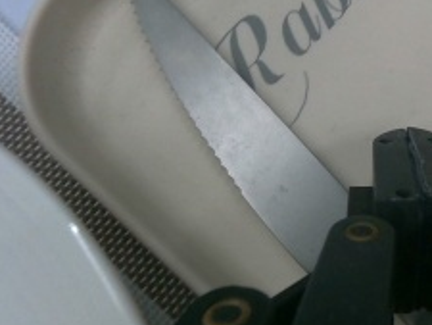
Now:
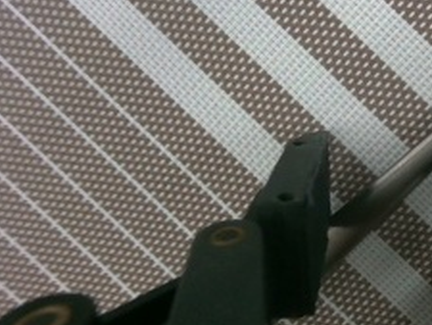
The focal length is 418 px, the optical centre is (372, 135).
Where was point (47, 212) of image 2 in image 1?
out of view
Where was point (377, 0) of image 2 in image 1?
out of view
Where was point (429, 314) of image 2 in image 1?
out of view
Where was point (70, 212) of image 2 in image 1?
out of view
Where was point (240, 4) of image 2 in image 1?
out of view
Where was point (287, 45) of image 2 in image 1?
out of view
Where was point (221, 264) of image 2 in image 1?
on the gripper
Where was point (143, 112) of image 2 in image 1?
out of view
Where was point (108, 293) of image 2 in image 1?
out of view
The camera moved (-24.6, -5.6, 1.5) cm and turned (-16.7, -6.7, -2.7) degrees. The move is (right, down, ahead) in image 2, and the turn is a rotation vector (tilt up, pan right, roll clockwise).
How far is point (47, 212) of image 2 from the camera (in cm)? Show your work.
Same point in image 1: out of view, so can't triangulate
Depth ~ 11.9 cm
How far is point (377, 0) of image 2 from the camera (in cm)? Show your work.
Same point in image 1: out of view, so can't triangulate
Depth ~ 10.7 cm
